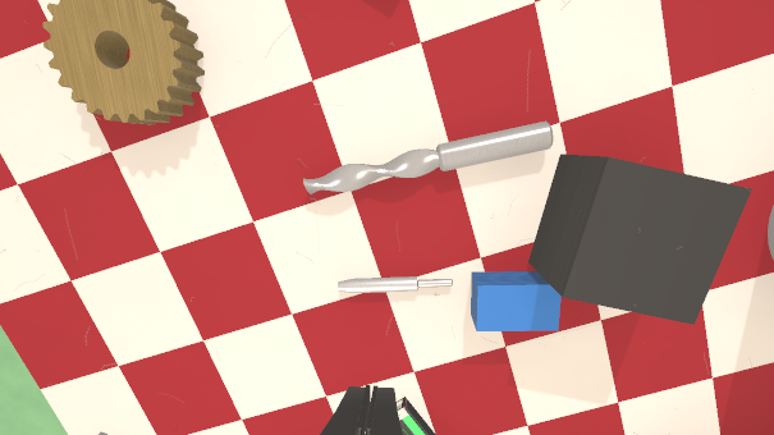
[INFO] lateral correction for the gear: Left
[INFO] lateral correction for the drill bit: Right
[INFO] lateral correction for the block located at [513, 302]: Right
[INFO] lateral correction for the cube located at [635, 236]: Right
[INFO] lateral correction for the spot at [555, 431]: Right
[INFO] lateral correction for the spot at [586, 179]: Right
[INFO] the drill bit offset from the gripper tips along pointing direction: 3.5 in
